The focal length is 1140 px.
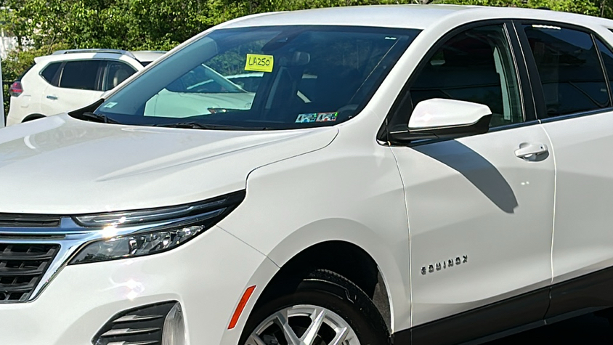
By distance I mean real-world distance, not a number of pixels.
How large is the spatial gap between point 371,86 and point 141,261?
143 centimetres

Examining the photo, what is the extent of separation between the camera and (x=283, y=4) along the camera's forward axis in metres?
31.9

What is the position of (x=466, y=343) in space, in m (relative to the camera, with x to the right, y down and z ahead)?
(0.70, 0.75, 4.97)

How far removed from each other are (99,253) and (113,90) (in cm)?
212

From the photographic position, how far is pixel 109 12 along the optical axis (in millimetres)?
27569

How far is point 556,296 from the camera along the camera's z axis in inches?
211

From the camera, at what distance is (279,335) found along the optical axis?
4.21 meters

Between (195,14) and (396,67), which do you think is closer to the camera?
(396,67)

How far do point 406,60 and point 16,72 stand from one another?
942 inches

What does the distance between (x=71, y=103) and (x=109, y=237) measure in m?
11.6

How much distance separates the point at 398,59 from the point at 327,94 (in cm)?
34

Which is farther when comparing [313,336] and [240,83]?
[240,83]

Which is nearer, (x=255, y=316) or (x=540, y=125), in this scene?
(x=255, y=316)

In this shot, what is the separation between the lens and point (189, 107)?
5129mm

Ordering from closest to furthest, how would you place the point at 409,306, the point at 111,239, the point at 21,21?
the point at 111,239
the point at 409,306
the point at 21,21

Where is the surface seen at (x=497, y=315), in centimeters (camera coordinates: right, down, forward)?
(84, 63, 501)

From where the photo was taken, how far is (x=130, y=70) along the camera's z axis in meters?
15.3

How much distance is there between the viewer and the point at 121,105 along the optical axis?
5416 millimetres

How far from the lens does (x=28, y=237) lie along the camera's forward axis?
384 centimetres

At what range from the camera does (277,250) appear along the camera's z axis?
404 cm

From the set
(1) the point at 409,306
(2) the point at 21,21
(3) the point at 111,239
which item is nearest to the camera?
(3) the point at 111,239

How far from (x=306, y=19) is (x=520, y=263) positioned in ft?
5.07

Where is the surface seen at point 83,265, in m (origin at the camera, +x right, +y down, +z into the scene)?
(-0.74, 0.31, 3.79)
